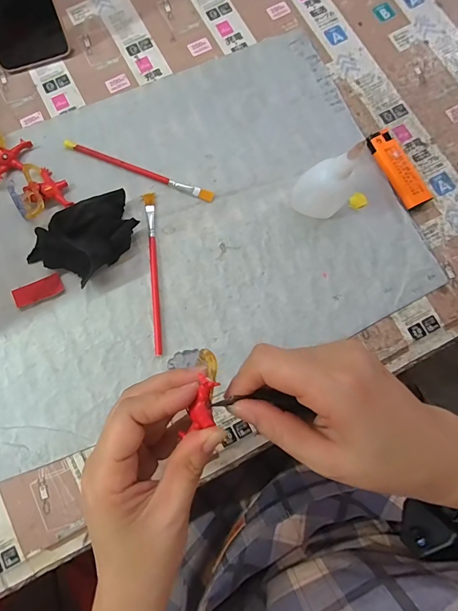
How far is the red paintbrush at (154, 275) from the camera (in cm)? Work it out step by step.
Edge pixels: (148, 192), (157, 356)
Actual size across the line of sight ≈ 15.0 cm
Size in pixels = √((157 - 148)² + (356 - 192)²) = 164 px
Focal length ≈ 370 px
Depth = focal length · actual size / size in pixels = 370 · 15.0 / 164 = 33.8 cm
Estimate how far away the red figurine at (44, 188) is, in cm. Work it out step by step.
Edge pixels: (12, 199), (66, 181)
Actual size across the line of sight ≈ 5.3 cm
Size in pixels = √((66 - 12)² + (199 - 181)²) = 57 px
Depth = focal length · actual size / size in pixels = 370 · 5.3 / 57 = 34.4 cm
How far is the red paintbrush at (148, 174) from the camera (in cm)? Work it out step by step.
Edge pixels: (63, 144), (214, 198)
Actual size across the line of sight ≈ 15.5 cm
Size in pixels = √((214 - 63)² + (198 - 144)²) = 160 px
Depth = focal length · actual size / size in pixels = 370 · 15.5 / 160 = 35.8 cm
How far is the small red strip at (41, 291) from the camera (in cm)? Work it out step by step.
Edge pixels: (14, 302), (62, 282)
Actual size across the line of sight ≈ 4.7 cm
Size in pixels = √((62 - 14)² + (302 - 282)²) = 52 px
Depth = focal length · actual size / size in pixels = 370 · 4.7 / 52 = 33.4 cm
